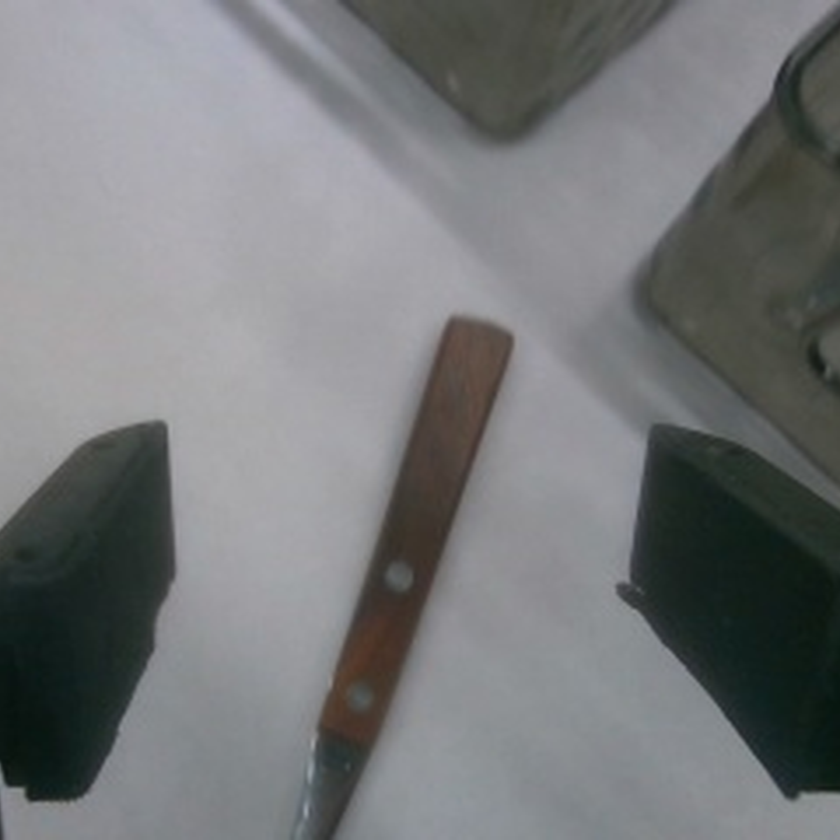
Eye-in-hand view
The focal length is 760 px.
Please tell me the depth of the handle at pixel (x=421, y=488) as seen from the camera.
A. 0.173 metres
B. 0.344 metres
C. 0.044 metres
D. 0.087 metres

A.

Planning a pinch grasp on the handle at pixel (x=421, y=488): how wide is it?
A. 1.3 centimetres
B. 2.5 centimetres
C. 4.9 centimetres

A.

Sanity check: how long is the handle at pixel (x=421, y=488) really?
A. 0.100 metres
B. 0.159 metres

A.

